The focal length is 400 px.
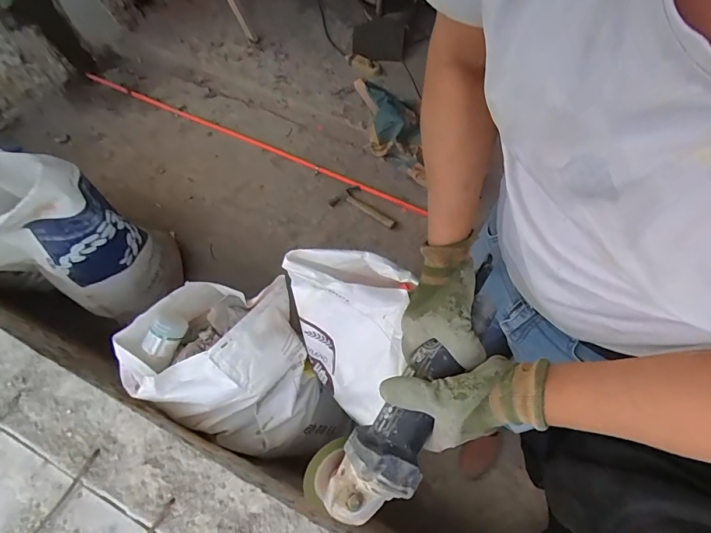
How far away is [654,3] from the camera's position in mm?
154

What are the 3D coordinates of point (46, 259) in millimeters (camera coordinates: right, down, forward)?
(-710, -17, 1024)

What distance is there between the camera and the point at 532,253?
363mm

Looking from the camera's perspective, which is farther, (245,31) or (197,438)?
(245,31)

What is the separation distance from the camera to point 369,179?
1670 millimetres

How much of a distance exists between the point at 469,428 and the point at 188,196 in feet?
5.079

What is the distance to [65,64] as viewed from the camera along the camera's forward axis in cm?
182.5

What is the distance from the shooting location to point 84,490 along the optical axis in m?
0.727

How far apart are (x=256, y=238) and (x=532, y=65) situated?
1.410 m

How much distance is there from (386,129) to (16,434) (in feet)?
4.352

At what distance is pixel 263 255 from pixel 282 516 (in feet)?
3.243

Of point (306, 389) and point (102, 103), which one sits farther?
point (102, 103)

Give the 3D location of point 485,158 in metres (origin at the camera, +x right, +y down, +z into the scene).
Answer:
(0.135, -0.111, 0.402)

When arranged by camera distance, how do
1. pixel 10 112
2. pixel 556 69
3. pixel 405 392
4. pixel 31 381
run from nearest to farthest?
pixel 556 69 < pixel 405 392 < pixel 31 381 < pixel 10 112

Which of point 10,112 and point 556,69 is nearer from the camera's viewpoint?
point 556,69

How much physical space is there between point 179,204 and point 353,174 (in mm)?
684

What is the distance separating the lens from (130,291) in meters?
1.182

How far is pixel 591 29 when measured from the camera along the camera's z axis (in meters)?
0.182

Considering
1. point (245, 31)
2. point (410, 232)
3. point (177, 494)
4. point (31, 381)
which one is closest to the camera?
point (177, 494)

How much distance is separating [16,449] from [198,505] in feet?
1.141

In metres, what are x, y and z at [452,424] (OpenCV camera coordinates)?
(0.093, 0.150, 0.373)

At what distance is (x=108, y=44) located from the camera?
1899 mm

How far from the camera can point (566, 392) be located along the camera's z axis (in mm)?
325
